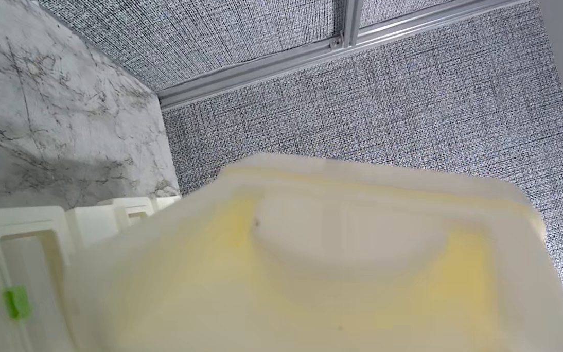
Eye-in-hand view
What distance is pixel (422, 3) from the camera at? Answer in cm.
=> 80.3 cm
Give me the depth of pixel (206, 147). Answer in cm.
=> 86.1 cm
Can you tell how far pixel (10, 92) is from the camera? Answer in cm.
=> 41.1 cm
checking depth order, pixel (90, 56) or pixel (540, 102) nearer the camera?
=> pixel (90, 56)
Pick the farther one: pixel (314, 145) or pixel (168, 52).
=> pixel (314, 145)
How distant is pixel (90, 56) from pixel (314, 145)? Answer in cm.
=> 46.4 cm
